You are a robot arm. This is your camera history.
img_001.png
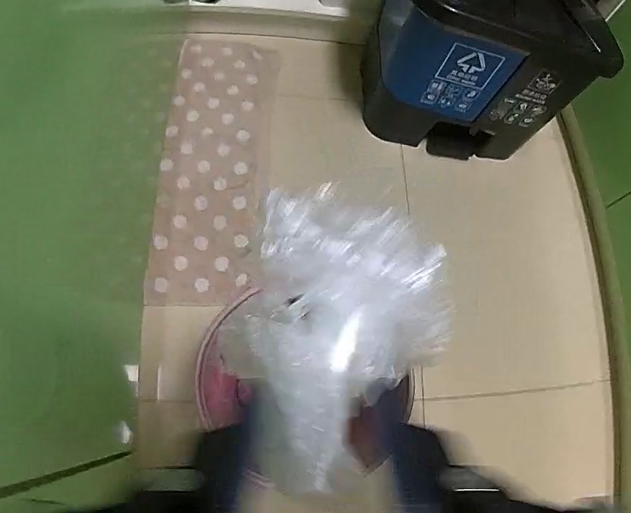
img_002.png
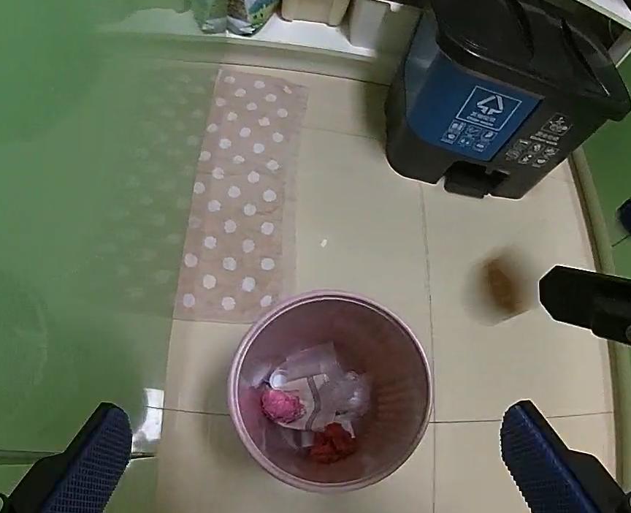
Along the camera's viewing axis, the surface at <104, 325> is 32.6cm out.
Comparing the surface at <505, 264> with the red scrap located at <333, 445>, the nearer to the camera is the red scrap located at <333, 445>.
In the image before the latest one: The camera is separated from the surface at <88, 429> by 36.7cm.
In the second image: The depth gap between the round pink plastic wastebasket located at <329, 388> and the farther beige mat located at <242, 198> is 22.8cm.
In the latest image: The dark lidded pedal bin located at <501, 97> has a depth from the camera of 67.2cm.
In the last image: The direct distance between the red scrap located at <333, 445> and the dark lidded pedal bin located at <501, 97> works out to 60.1cm.
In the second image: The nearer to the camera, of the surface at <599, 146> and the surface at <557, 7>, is the surface at <557, 7>.
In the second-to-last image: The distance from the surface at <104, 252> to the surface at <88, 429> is 18.3cm.
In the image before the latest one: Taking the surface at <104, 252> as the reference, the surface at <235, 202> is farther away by 33.8cm.
